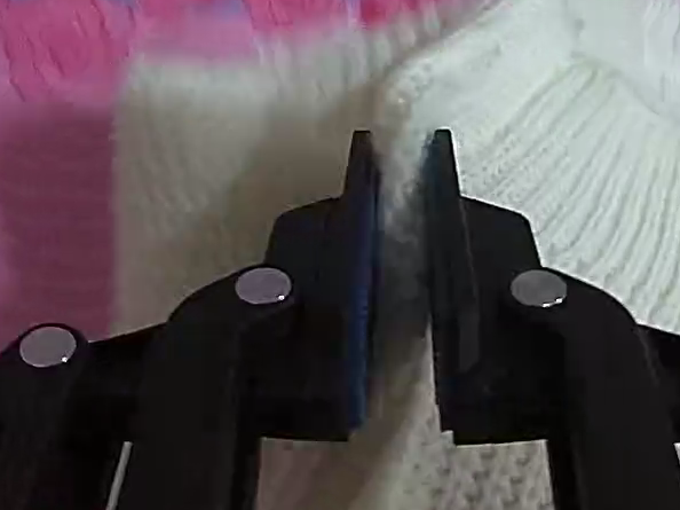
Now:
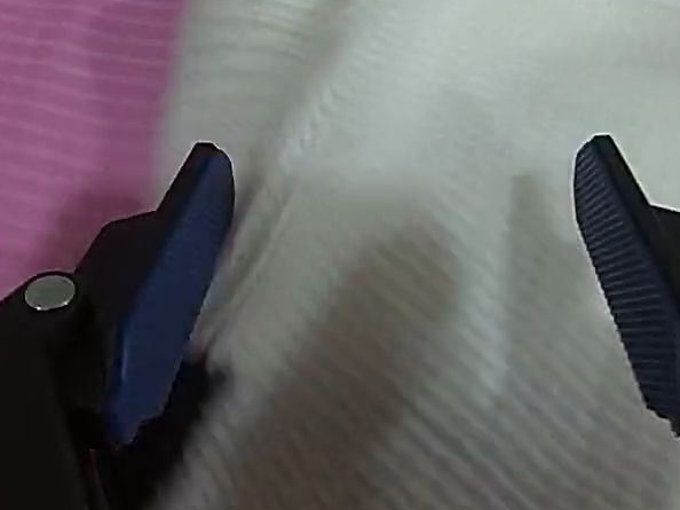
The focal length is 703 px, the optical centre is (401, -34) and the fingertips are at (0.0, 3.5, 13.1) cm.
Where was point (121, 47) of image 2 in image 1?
[41, 187]
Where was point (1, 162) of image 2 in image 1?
out of view
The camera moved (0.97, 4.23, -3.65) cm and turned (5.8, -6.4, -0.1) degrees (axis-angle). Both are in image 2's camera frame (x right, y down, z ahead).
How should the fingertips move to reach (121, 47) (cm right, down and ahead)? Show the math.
Match in image 1: (41, 187)
Lens distortion: too large to triangulate
Depth ≈ 18.7 cm
Right of the camera ≈ -7.9 cm
Down from the camera ≈ 2.3 cm
Offset = (right, down, depth) - fingertips = (-7.9, 2.3, 18.7) - (0.0, 3.5, 13.1) = (-7.9, -1.2, 5.6) cm
Between the fingers? no
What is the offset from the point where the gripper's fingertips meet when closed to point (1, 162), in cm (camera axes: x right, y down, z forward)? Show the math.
Match in image 1: out of view, so can't triangulate
Depth ≈ 15.9 cm
Right of the camera ≈ -10.6 cm
Down from the camera ≈ 5.2 cm
Offset = (right, down, depth) - fingertips = (-10.6, 5.2, 15.9) - (0.0, 3.5, 13.1) = (-10.6, 1.7, 2.8) cm
Between the fingers? no
